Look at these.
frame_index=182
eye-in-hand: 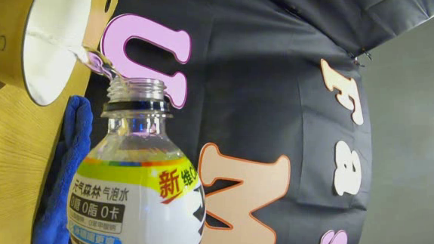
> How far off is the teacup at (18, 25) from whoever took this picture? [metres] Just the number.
0.050
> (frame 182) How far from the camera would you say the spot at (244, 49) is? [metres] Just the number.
0.890
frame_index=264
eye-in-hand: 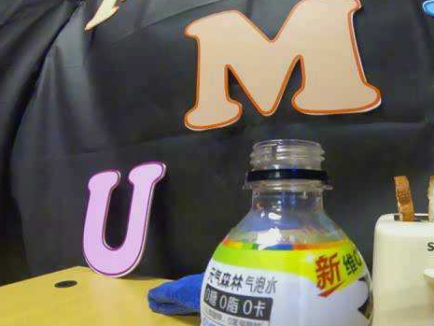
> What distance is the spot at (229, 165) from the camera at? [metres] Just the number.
0.583
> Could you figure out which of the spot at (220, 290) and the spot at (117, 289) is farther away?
spot at (117, 289)
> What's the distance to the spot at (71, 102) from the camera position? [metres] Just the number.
0.945
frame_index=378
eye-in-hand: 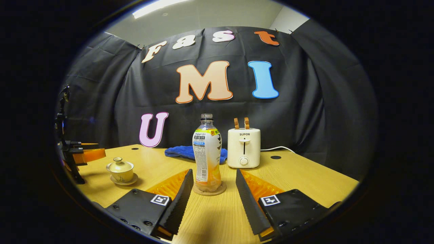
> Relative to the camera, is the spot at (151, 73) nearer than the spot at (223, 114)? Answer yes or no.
No.
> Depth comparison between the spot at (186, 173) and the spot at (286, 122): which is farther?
spot at (286, 122)
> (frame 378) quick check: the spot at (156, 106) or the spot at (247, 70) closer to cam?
spot at (247, 70)
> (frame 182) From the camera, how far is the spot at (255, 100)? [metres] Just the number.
0.816
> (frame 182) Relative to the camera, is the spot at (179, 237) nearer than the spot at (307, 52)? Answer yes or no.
Yes.
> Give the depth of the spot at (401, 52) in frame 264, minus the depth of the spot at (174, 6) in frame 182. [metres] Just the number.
-0.358
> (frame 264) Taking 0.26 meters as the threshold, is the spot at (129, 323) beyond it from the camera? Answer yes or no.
Yes.
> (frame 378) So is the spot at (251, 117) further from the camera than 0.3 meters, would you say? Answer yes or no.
Yes.
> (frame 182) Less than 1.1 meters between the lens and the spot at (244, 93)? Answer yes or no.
Yes.
